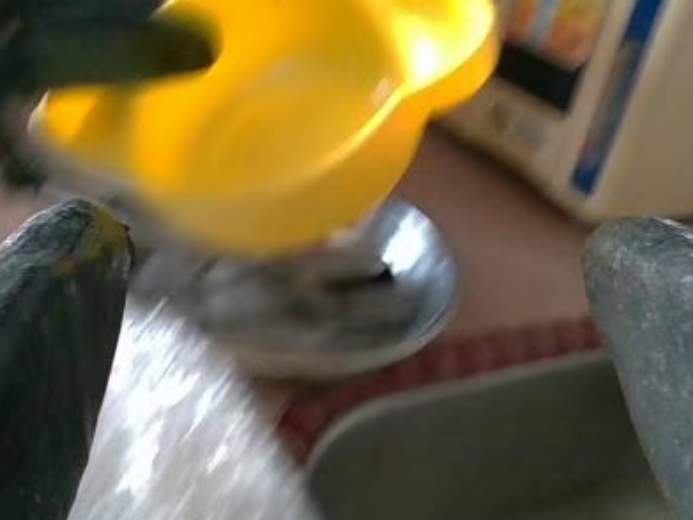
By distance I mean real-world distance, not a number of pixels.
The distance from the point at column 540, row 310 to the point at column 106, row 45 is 24.5 centimeters.
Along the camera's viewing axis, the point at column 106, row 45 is 22.4 centimeters out.
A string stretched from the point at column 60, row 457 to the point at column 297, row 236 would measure 15.3 centimeters.
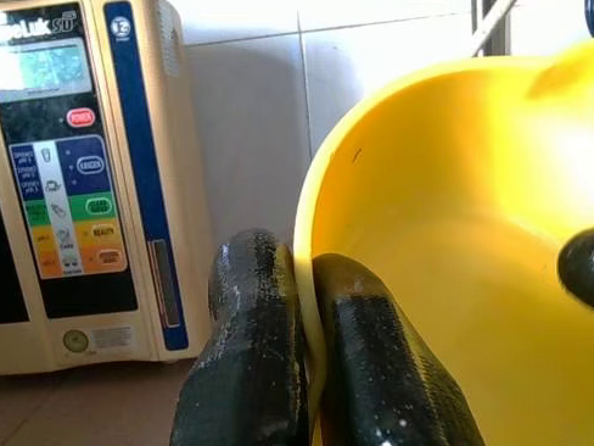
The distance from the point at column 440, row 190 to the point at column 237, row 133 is 38.4 centimeters.
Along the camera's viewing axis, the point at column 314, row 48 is 50.4 centimeters out.
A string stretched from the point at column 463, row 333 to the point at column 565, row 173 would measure 5.9 centimeters.
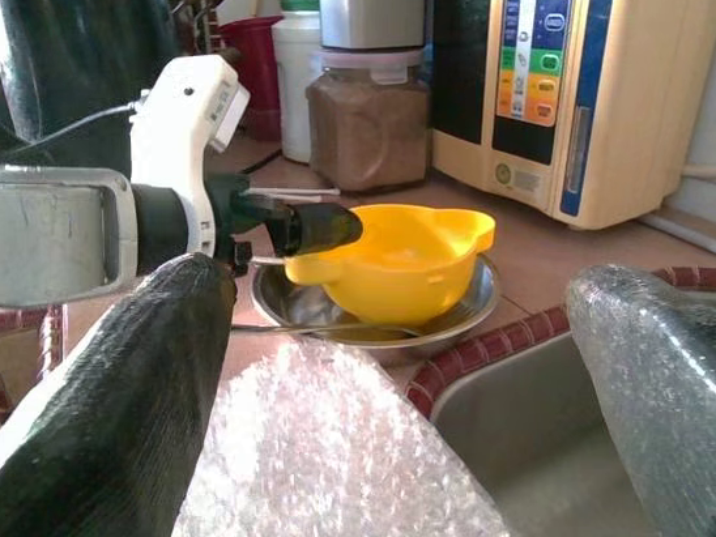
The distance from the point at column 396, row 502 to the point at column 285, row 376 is 9.1 centimeters.
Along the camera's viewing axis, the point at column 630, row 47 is 36.6 centimeters out.
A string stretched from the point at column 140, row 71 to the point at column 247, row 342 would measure 27.8 centimeters.
